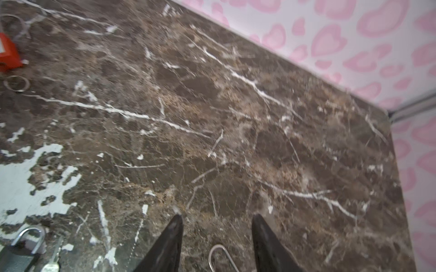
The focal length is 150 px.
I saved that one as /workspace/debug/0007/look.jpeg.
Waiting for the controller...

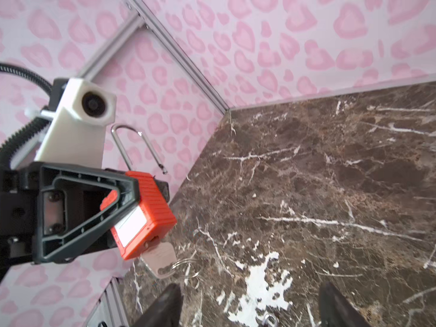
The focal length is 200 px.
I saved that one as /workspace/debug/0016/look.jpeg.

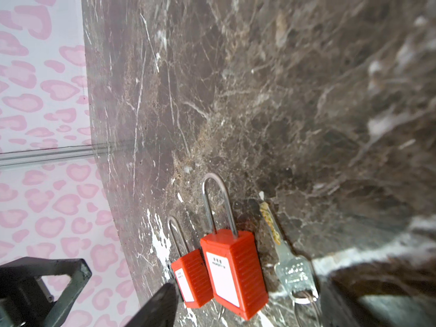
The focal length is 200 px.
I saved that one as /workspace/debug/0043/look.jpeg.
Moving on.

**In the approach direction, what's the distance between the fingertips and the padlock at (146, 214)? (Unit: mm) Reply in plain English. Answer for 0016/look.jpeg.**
Depth-wise, along the approach, the padlock at (146, 214) lies in front of the fingers by 47 millimeters.

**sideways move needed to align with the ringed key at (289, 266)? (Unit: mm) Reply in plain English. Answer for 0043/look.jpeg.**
To line the gripper up with the ringed key at (289, 266), it needs to move 25 millimeters to the right.

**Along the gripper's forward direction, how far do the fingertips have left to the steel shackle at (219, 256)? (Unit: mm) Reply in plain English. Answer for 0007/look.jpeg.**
For the fingertips to be even with the steel shackle at (219, 256), the arm must advance 56 millimeters.

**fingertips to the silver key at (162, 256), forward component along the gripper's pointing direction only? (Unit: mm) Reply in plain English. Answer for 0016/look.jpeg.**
Along the gripper's pointing direction, the silver key at (162, 256) lies ahead of the fingertips by 41 millimeters.

